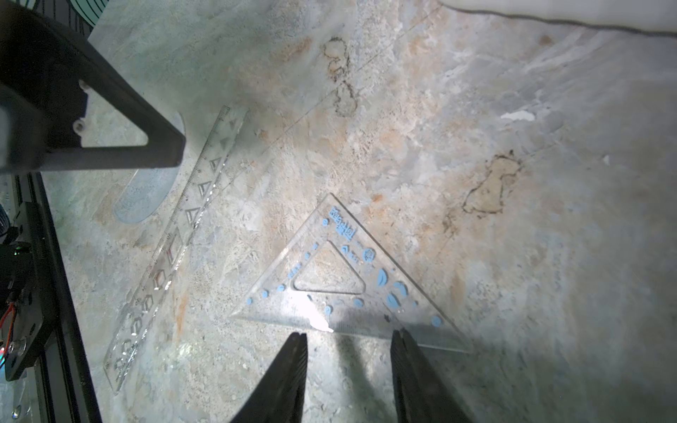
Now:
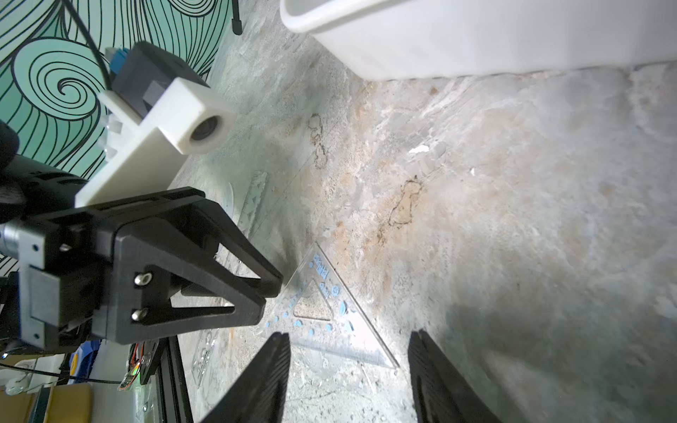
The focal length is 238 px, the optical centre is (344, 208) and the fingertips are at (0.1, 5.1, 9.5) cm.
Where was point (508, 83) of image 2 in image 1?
[670, 51]
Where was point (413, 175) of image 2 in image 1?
[508, 150]
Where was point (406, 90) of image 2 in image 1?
[497, 30]
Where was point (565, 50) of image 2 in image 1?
out of view
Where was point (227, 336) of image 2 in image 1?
[171, 328]
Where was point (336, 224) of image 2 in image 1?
[371, 198]
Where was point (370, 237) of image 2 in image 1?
[430, 223]
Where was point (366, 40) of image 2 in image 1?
out of view
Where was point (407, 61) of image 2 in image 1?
out of view
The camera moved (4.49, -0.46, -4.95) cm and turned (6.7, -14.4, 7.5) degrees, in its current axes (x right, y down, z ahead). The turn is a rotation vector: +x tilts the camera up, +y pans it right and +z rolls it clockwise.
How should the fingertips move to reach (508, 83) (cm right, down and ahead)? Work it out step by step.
Match in image 1: (670, 51)
Lens distortion: small
With the camera's turn undone = (670, 51) rotated by (-6.7, 14.4, -7.5) degrees = (838, -39)
Parallax in x = 838 - 508 = 330 px
Pixels from centre = 838 - 344 = 494 px
Depth = (focal length · move right - pixels from centre · move ahead) / parallax = (238 · 4.49 - 494 · (-4.95)) / 330 = (1068.62 - (-2445.3)) / 330 = 3513.92 / 330 = 10.6 cm
Right of the camera ≈ 7.3 cm
Down from the camera ≈ -5.3 cm
Offset = (right, down, depth) - fingertips = (7.3, -5.3, 10.6) - (0.1, 5.1, 9.5) = (7.2, -10.4, 1.1) cm
Between the fingers? no
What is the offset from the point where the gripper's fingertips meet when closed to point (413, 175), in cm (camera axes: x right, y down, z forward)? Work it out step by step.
Match in image 1: (508, 150)
Lens distortion: small
With the camera's turn undone = (508, 150) rotated by (-6.7, 14.4, -7.5) degrees = (599, 139)
Parallax in x = 599 - 413 = 186 px
Pixels from centre = 599 - 344 = 255 px
Depth = (focal length · move right - pixels from centre · move ahead) / parallax = (238 · 4.49 - 255 · (-4.95)) / 186 = (1068.62 - (-1262.25)) / 186 = 2330.87 / 186 = 12.5 cm
Right of the camera = (x - centre x) · depth / focal length = (413 - 344) · 12.5 / 238 = 3.6 cm
Down from the camera = (y - centre y) · depth / focal length = (175 - 208) · 12.5 / 238 = -1.7 cm
Offset = (right, down, depth) - fingertips = (3.6, -1.7, 12.5) - (0.1, 5.1, 9.5) = (3.5, -6.8, 3.0) cm
Between the fingers? no
